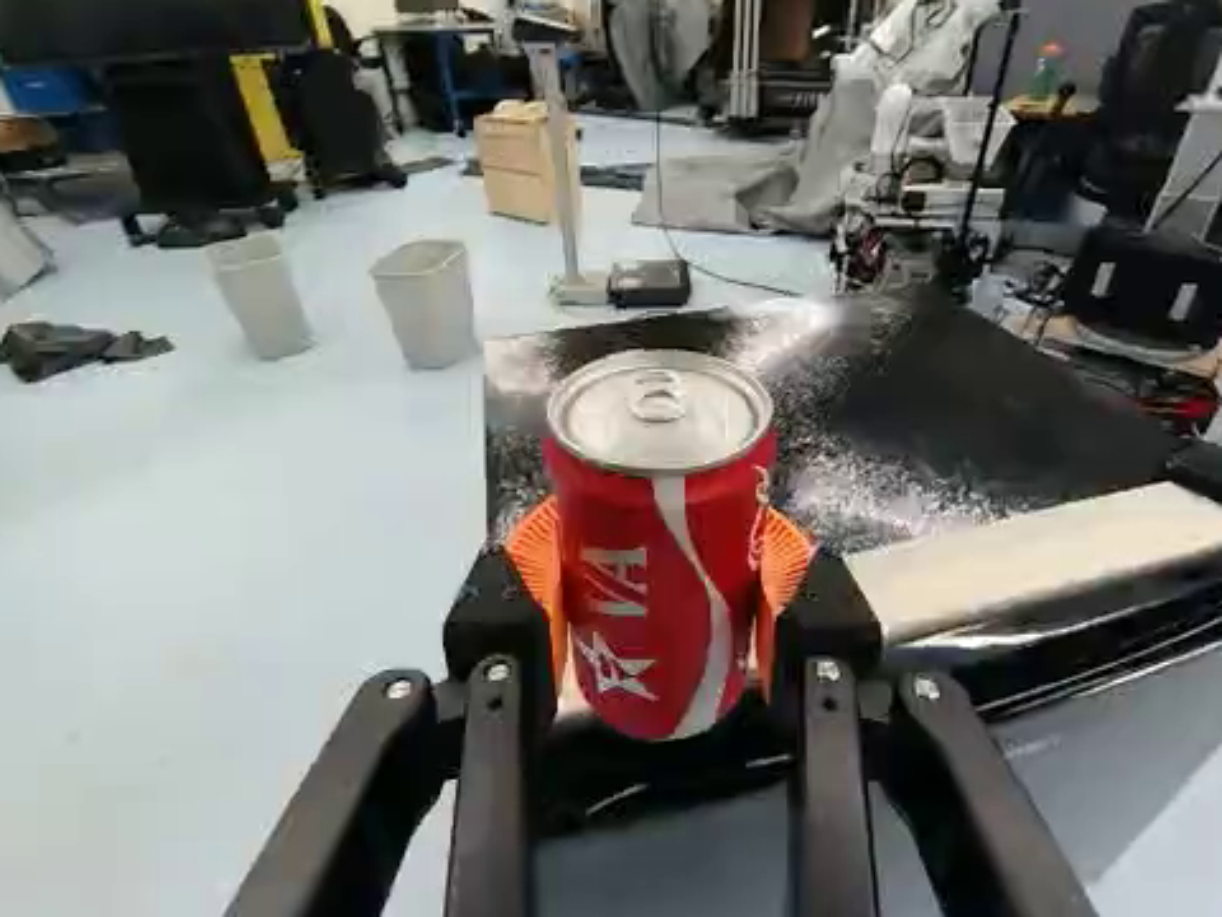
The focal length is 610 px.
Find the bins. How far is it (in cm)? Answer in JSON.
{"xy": [431, 309], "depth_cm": 207.6}
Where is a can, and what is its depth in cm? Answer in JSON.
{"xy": [660, 579], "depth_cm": 14.4}
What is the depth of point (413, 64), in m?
6.303
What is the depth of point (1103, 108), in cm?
221.0
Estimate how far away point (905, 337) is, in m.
0.556
